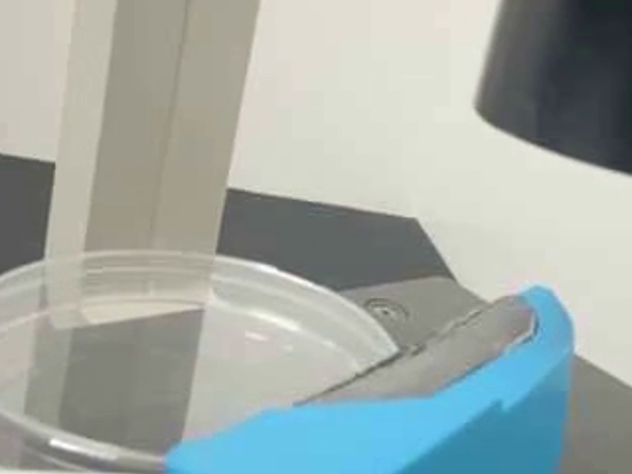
Input: What's the distance to the surface at (455, 68) from the camera position? Answer in cm.
Output: approximately 51.4 cm
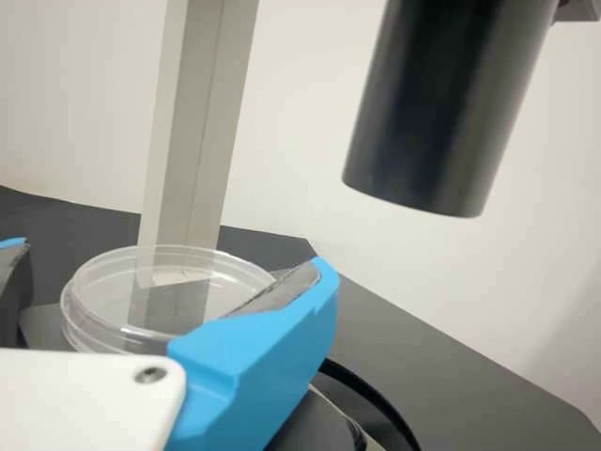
Input: What's the distance to the surface at (448, 127) from the camera position? Answer in cm.
Output: approximately 7.1 cm
